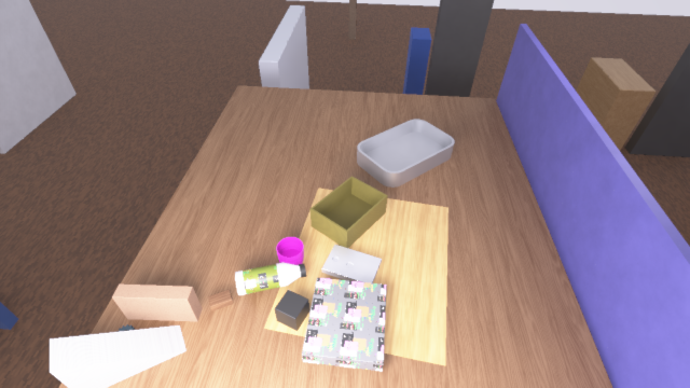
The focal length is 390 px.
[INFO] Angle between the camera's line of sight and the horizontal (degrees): 43
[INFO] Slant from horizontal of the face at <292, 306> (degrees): 0
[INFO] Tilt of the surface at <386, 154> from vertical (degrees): 90
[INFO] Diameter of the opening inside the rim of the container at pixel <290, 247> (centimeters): 5.9
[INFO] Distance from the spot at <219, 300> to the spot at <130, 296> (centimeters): 16.6
